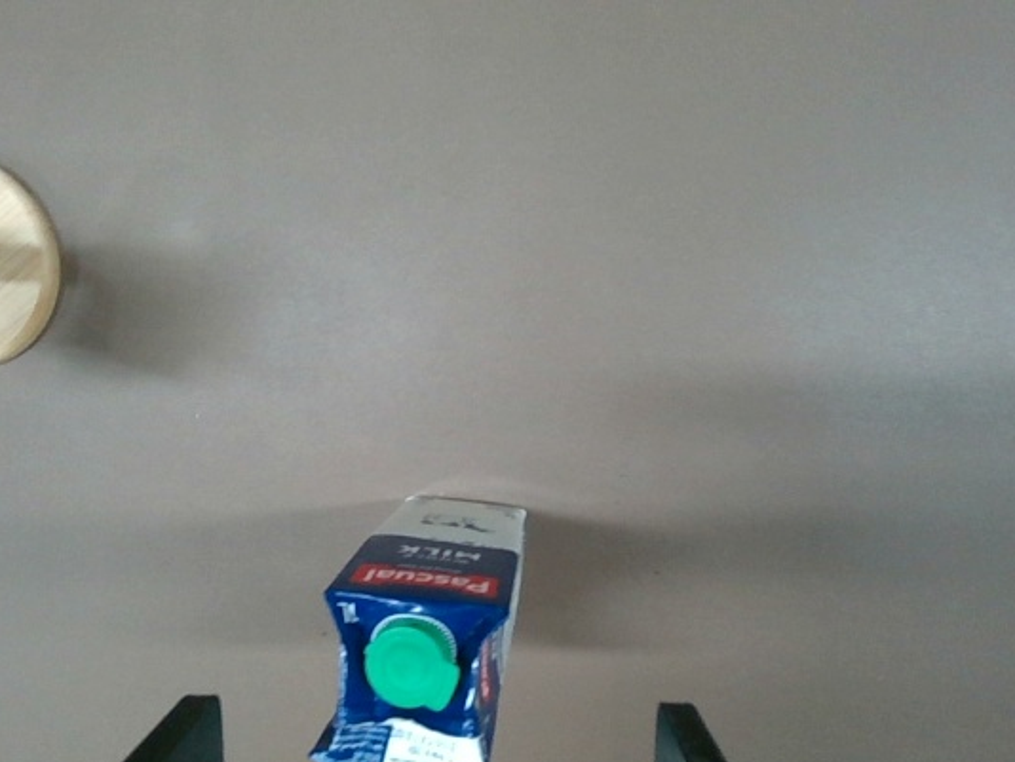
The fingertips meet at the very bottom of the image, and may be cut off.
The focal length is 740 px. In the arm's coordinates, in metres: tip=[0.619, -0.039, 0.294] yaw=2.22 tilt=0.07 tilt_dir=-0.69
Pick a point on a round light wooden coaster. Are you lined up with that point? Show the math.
Round light wooden coaster: at (10, 268)
Spot straight below the gripper: (483, 586)
Offset right in the picture ≈ -0.299 m
Offset up in the picture ≈ 0.158 m
Picture right, in the arm's axes = (cos(yaw), sin(yaw)) = (cos(2.22), sin(2.22)) = (-0.605, 0.797)
Picture up, in the arm's axes = (-sin(yaw), cos(yaw)) = (-0.797, -0.605)
Move = offset right × picture right + offset up × picture up = -0.299 × (-0.605, 0.797) + 0.158 × (-0.797, -0.605) = (0.055, -0.334) m
New position = tip + move = (0.619, -0.039) + (0.055, -0.334) = (0.674, -0.373) m
Length of the move = √(0.055² + (-0.334)²) = 0.338 m
Lined up (within 0.02 m)? 0.338 ≥ 0.02, so no
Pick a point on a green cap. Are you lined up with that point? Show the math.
Green cap: at (421, 647)
Spot straight below the gripper: (483, 586)
Offset right in the picture ≈ -0.021 m
Offset up in the picture ≈ -0.014 m
Picture right, in the arm's axes = (cos(yaw), sin(yaw)) = (cos(2.22), sin(2.22)) = (-0.605, 0.797)
Picture up, in the arm's axes = (-sin(yaw), cos(yaw)) = (-0.797, -0.605)
Move = offset right × picture right + offset up × picture up = -0.021 × (-0.605, 0.797) + (-0.014) × (-0.797, -0.605) = (0.024, -0.008) m
New position = tip + move = (0.619, -0.039) + (0.024, -0.008) = (0.643, -0.047) m
Length of the move = √(0.024² + (-0.008)²) = 0.025 m
Lined up (within 0.02 m)? 0.025 ≥ 0.02, so no
